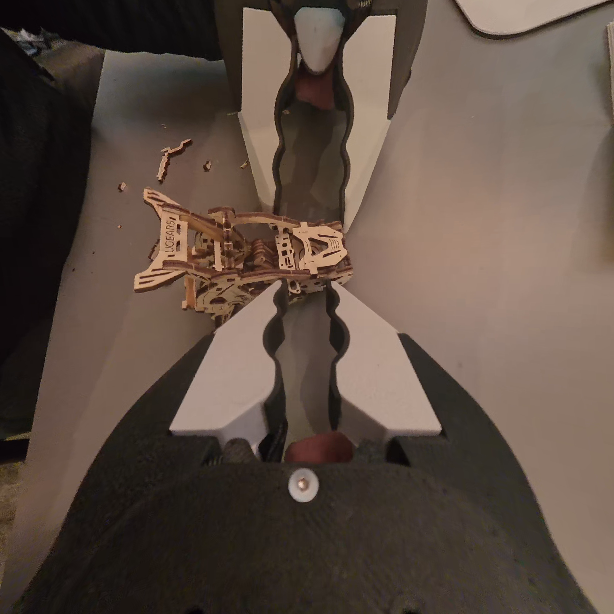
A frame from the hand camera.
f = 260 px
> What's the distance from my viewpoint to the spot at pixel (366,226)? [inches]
From where the picture was taken, the spot at pixel (366,226) is about 6.9 inches away.
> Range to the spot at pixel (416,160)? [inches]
The spot at pixel (416,160) appears at a camera distance of 7.1 inches.
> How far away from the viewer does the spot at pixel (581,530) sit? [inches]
The spot at pixel (581,530) appears at a camera distance of 4.2 inches.
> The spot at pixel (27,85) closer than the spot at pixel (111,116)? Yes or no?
Yes.
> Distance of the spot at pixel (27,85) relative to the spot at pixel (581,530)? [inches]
In the real scene, the spot at pixel (581,530) and the spot at pixel (27,85) are separated by 18.4 inches, point to point.
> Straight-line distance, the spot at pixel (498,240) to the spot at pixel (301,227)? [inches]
The real-world distance between the spot at pixel (498,240) and the spot at pixel (301,227) is approximately 4.6 inches.
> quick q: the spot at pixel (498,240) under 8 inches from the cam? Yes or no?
Yes.
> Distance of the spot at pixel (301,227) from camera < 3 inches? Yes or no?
No.
